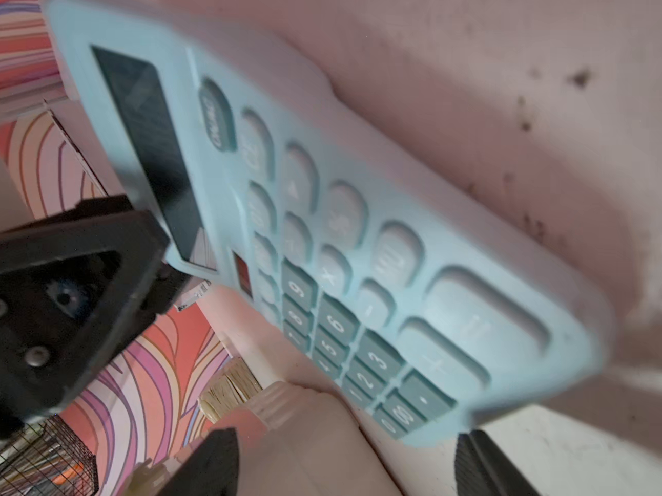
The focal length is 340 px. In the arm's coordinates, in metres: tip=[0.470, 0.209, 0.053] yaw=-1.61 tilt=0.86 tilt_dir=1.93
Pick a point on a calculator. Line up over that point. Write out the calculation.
Calculator: pixel (357, 245)
Where the gripper would land: (398, 405)
Offset right in the image ~ -0.018 m
Offset up in the image ~ 0.050 m
Image right, in the arm's axes = (cos(yaw), sin(yaw)) = (cos(-1.61), sin(-1.61)) = (-0.039, -0.999)
Image up, in the arm's axes = (-sin(yaw), cos(yaw)) = (0.999, -0.039)
Move = offset right * image right + offset up * image up = -0.018 * (-0.039, -0.999) + 0.050 * (0.999, -0.039) = (0.051, 0.016) m
New position = tip + move = (0.470, 0.209) + (0.051, 0.016) = (0.521, 0.225) m
Distance to move = sqrt(0.051**2 + 0.016**2) = 0.053 m
Lined up already (within 0.02 m)? 0.053 >= 0.02, so no
